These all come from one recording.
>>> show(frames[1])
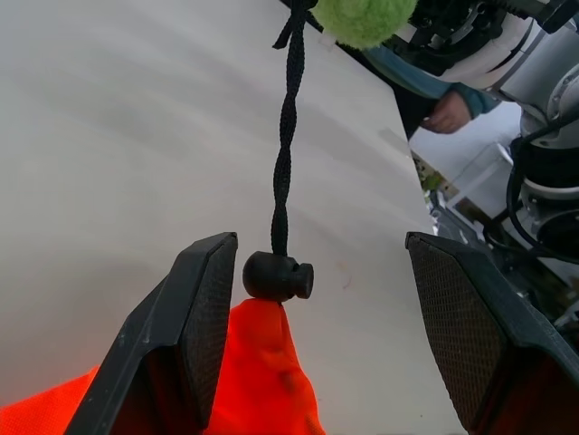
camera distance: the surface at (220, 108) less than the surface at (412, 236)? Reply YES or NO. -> NO
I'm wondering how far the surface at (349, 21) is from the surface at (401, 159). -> 34.5 cm
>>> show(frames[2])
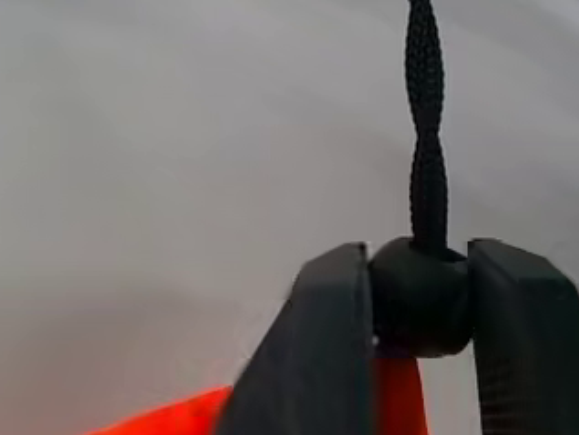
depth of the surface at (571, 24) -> 39.8 cm
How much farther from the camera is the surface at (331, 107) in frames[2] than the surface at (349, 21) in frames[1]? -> 10.3 cm
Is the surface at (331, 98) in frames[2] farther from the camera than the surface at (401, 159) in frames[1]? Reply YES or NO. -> NO
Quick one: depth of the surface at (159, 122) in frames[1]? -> 22.4 cm
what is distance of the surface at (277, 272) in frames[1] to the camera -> 10.0 cm
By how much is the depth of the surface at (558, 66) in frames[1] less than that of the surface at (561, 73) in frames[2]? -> 11.4 cm
